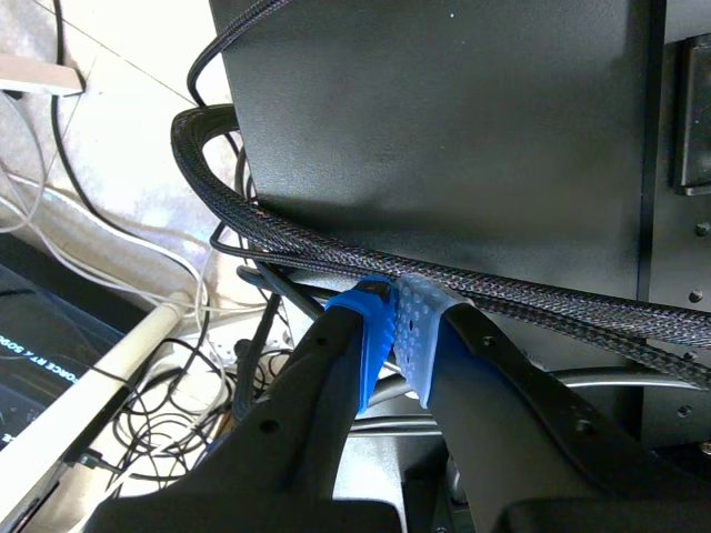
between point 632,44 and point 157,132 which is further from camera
Point 157,132.
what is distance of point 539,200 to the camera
7.0 inches.
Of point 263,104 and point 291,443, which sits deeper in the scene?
Point 263,104.
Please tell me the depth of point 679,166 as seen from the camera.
6.4 inches.
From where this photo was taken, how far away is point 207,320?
29.4 inches.
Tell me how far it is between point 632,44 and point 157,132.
26.7 inches.
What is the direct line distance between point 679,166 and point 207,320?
27.9 inches.
